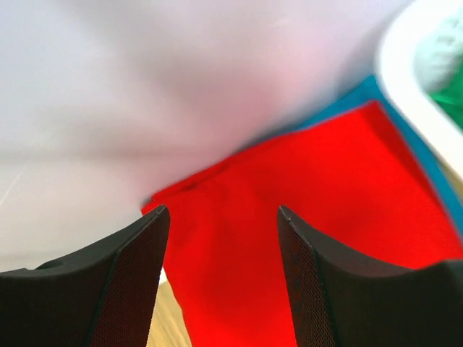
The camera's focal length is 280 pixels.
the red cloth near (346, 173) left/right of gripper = Right.
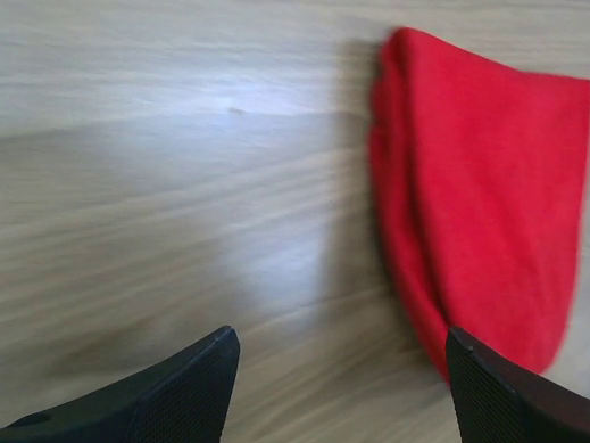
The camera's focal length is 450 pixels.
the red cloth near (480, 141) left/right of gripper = Right.
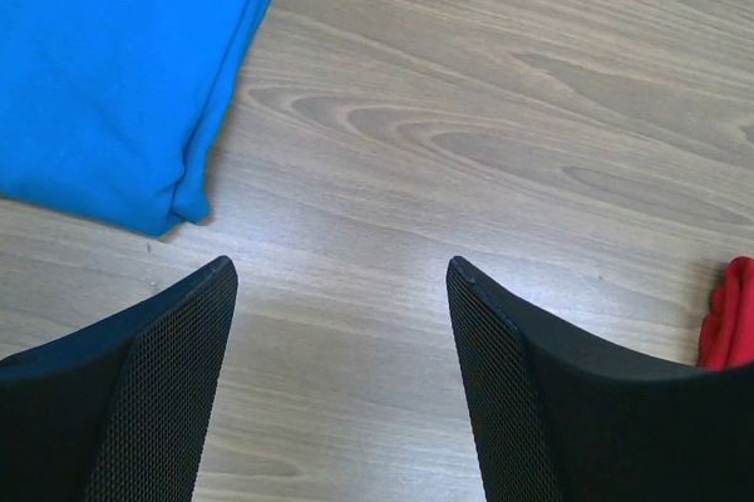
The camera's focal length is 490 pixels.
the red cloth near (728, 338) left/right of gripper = Right.
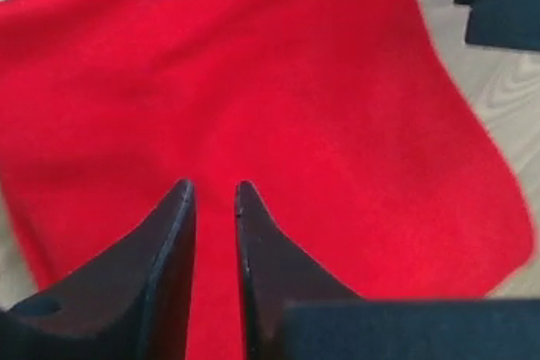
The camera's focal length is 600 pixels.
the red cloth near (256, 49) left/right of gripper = Right.
